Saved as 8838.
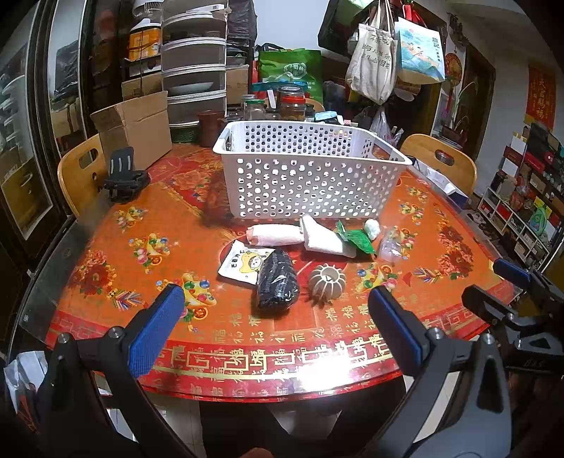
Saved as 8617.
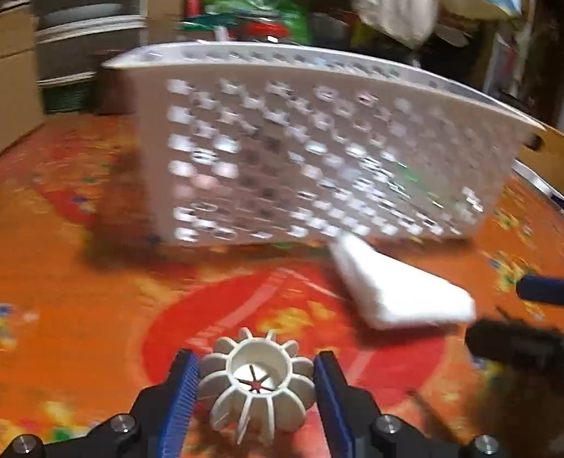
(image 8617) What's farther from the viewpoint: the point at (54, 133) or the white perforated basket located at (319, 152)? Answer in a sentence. The farther one is the point at (54, 133).
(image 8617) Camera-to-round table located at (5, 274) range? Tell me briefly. Somewhere near 17.8cm.
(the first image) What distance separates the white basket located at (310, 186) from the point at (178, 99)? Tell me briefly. About 58.7cm apart.
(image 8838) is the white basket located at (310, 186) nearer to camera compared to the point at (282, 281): No.
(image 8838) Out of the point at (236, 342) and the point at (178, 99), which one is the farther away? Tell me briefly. Farther: the point at (178, 99)
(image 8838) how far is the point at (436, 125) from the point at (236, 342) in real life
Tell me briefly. roughly 256.7cm
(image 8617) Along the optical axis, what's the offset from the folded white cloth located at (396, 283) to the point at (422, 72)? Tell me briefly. Close to 16.7cm.
